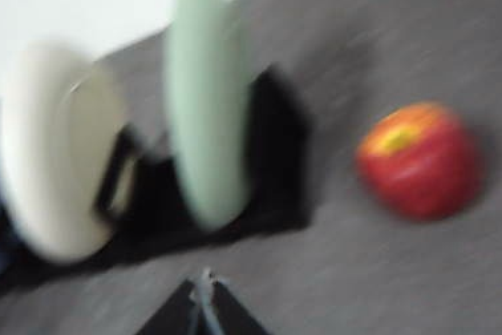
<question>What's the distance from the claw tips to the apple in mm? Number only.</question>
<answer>276</answer>
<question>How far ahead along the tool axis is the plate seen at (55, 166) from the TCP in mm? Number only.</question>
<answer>325</answer>
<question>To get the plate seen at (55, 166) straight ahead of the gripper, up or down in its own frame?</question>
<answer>down</answer>
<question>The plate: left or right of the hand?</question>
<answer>left</answer>
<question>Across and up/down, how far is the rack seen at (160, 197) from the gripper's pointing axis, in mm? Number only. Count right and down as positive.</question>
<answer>(-46, 155)</answer>
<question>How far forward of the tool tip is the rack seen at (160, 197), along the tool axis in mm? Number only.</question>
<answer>415</answer>
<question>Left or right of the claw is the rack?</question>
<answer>left</answer>
